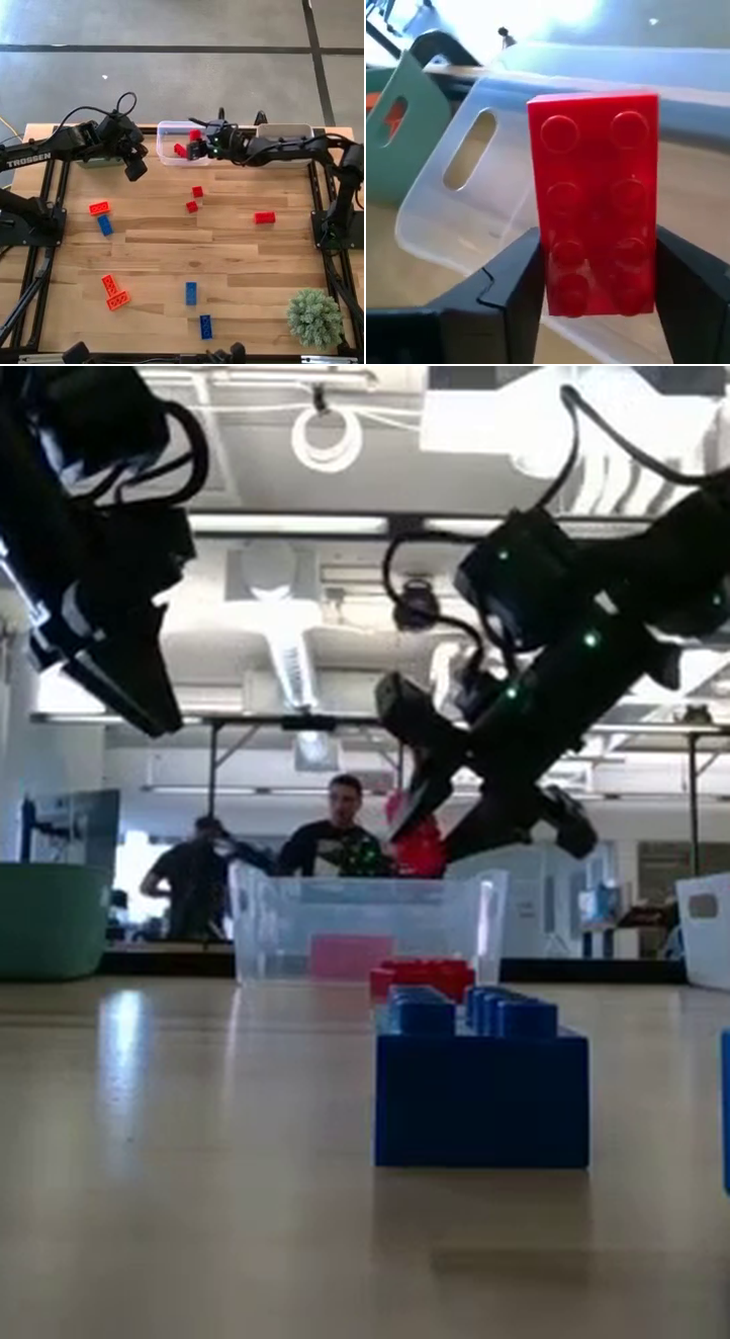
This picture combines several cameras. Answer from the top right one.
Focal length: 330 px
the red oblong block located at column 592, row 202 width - 0.03 m
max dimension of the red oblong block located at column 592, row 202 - 0.06 m
